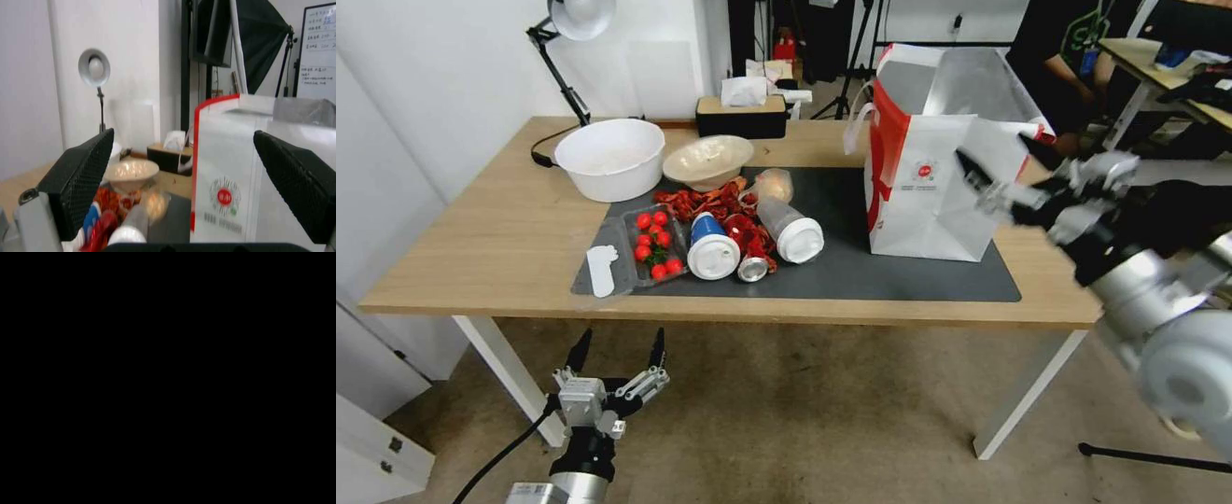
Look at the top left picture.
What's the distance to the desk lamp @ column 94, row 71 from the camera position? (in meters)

around 0.706 m

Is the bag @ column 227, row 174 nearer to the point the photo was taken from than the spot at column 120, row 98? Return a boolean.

true

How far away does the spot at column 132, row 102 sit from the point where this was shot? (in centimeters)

around 96.3 cm

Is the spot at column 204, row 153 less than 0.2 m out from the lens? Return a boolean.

false

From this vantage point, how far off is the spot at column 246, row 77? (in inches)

around 45.0 in

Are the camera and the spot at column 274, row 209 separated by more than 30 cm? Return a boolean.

false

